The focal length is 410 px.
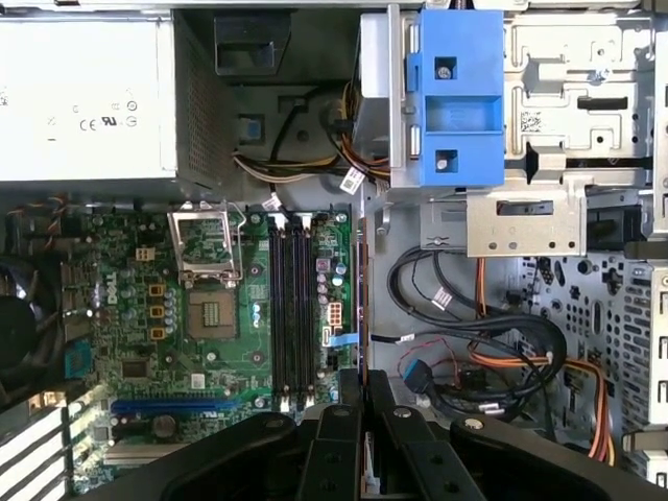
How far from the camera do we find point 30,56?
0.198m

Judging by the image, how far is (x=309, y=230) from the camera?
0.342 meters

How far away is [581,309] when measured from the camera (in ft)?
0.921

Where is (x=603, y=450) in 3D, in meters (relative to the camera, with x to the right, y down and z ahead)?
(0.142, 0.103, 0.215)

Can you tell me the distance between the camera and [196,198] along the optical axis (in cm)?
30.8

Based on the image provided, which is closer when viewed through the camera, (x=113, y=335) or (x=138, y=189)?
(x=138, y=189)

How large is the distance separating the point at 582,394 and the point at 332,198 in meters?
0.237

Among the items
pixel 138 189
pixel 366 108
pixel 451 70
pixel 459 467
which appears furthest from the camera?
pixel 138 189

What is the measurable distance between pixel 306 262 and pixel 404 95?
0.573ft

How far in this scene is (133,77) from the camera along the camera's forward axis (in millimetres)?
200

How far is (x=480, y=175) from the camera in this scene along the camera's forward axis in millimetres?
194

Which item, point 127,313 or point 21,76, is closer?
point 21,76

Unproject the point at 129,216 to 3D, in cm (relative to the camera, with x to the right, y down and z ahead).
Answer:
(-17.2, -3.2, 34.4)

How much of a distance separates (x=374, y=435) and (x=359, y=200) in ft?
0.832

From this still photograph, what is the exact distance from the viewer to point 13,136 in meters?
0.200

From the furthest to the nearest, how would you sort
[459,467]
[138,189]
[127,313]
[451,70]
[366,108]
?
[127,313] → [138,189] → [366,108] → [451,70] → [459,467]

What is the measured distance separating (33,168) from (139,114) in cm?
5.9

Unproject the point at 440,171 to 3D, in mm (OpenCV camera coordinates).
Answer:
(51, -40, 198)

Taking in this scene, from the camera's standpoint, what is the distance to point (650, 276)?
0.204 metres

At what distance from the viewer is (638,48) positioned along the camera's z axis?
0.202m

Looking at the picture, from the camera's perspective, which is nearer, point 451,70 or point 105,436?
point 451,70

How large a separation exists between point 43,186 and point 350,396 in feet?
0.671

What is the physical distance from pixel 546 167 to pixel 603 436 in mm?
146
